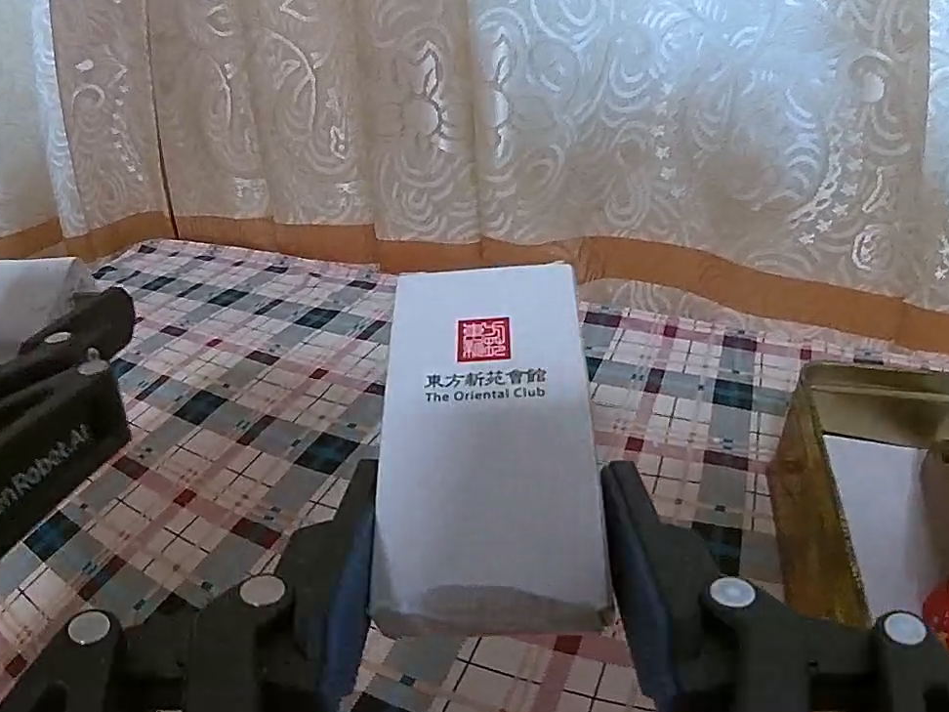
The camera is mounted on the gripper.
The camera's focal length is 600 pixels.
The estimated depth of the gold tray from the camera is 22.7 cm.
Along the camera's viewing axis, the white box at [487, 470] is 10.5 cm out.
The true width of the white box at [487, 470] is 3.9 cm.
